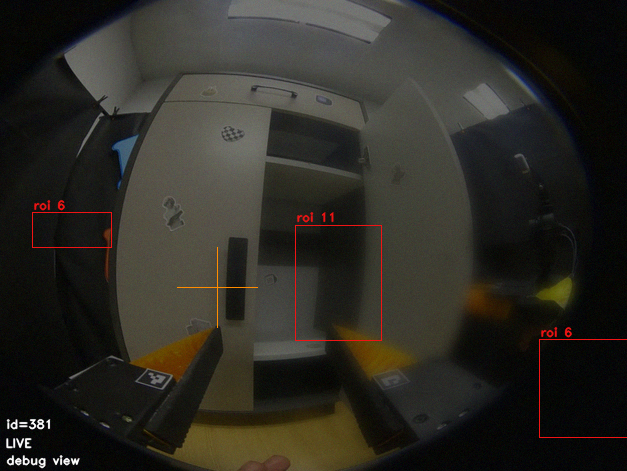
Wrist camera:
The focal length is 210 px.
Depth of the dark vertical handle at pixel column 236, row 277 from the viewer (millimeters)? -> 278
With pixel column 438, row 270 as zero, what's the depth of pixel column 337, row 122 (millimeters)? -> 179
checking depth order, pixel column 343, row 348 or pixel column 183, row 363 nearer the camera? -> pixel column 183, row 363
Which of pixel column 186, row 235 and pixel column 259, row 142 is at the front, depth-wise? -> pixel column 186, row 235
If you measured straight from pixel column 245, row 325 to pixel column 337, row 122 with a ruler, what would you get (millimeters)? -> 523
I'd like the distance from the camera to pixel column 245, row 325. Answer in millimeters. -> 303
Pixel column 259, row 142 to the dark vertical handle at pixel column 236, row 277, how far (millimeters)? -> 274
